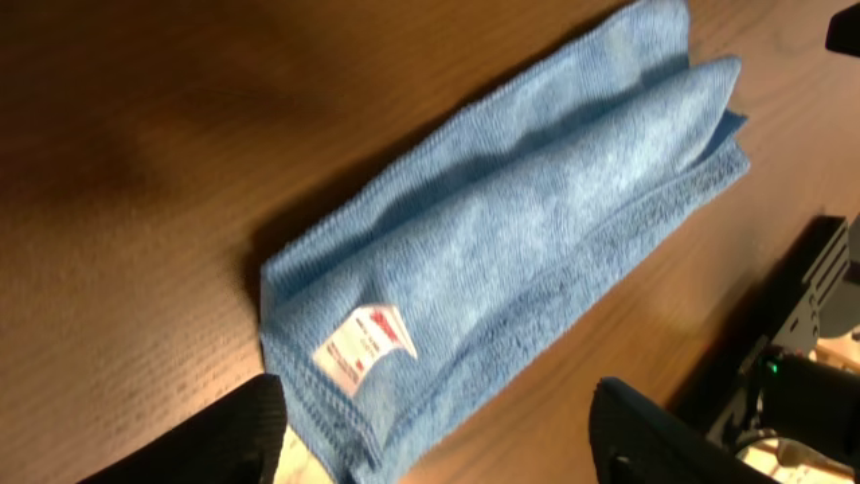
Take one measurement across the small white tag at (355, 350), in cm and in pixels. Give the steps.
Actual size ≈ 3.4 cm
Edges: (323, 370), (403, 323)
Size in pixels = √((403 − 323)² + (370 − 323)²) = 93 px
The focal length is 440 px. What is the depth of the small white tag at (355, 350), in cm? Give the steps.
Distance = focal length × actual size / size in pixels = 440 × 3.4 / 93 = 16.1 cm
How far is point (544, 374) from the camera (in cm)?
24.9
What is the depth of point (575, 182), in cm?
20.7
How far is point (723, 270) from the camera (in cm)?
34.2
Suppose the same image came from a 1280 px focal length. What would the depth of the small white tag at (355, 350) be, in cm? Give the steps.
Distance = focal length × actual size / size in pixels = 1280 × 3.4 / 93 = 46.8 cm
